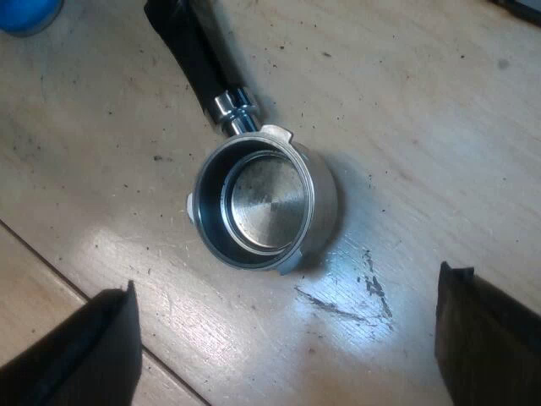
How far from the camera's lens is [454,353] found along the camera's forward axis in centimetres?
10.0

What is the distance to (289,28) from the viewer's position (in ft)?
0.900

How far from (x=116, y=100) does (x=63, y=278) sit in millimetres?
102

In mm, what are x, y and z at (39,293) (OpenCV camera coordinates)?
(-127, 43, 278)

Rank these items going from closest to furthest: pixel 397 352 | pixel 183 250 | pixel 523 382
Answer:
pixel 523 382 → pixel 397 352 → pixel 183 250

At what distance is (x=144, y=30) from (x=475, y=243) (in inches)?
8.33

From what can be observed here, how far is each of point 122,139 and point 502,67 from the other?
197 mm

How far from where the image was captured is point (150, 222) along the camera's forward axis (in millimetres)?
271

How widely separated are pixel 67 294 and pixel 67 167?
70mm

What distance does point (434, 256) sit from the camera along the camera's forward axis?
0.766 ft

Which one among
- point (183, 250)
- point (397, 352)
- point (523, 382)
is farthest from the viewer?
point (183, 250)

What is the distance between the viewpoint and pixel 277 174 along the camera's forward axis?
231mm

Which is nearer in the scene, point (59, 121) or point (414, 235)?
point (414, 235)

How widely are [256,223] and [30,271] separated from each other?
0.135 meters

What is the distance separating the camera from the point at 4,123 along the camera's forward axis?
1.007ft

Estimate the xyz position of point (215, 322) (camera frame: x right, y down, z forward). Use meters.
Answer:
(-0.031, 0.054, 0.252)

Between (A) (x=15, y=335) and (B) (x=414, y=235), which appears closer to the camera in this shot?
(B) (x=414, y=235)

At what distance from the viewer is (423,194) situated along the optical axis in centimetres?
24.0

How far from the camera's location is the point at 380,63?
258mm

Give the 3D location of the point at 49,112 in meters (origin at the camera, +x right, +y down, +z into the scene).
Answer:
(-0.132, -0.057, 0.301)

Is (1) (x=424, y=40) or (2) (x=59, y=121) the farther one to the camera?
(2) (x=59, y=121)

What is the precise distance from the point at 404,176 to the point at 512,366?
172mm

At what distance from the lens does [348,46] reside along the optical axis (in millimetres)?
264
